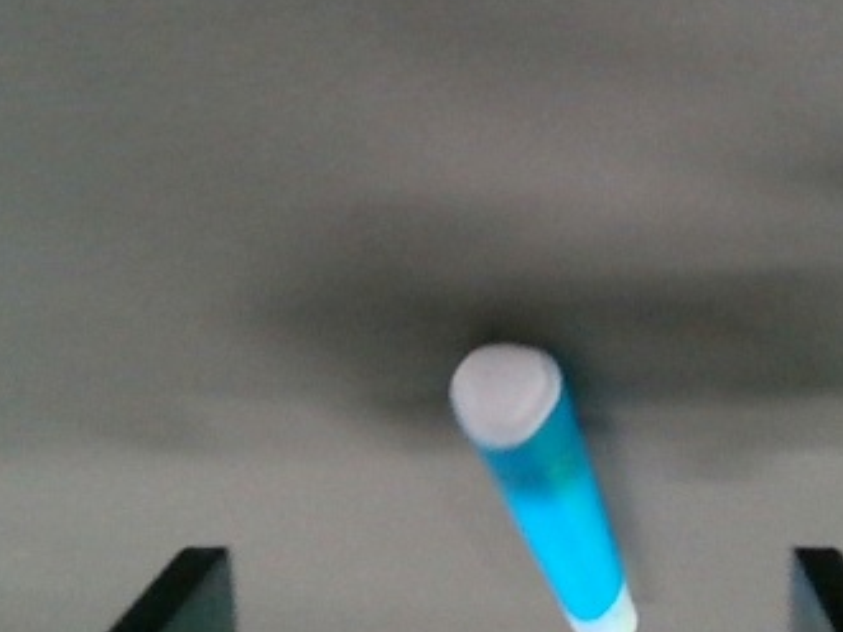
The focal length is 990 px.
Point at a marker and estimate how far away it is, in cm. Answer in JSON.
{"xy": [508, 393], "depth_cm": 13.3}
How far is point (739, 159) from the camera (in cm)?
10.4
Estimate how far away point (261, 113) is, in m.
0.103
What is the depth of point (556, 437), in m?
0.138
